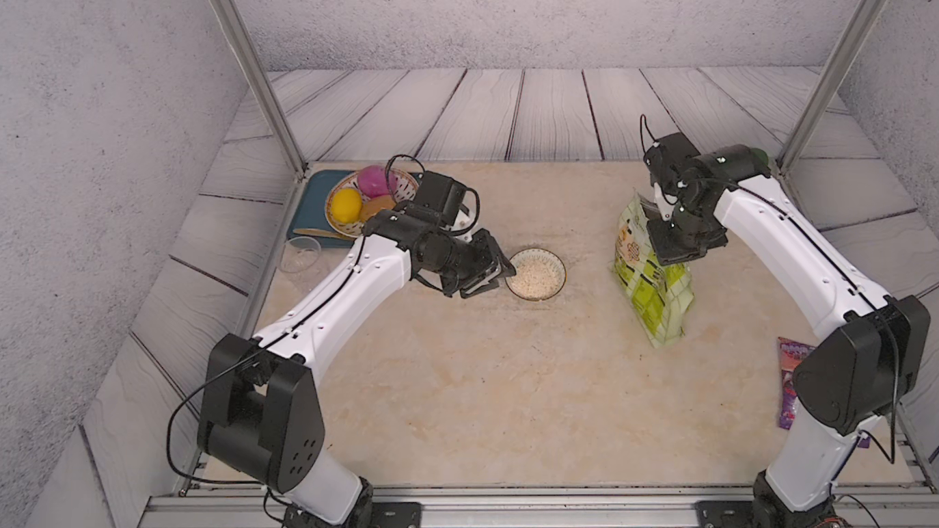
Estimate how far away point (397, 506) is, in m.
0.763
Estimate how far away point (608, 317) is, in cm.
98.1
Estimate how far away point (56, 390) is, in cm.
61.3
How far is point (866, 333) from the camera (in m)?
0.455
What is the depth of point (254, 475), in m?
0.446
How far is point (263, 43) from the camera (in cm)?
102.9
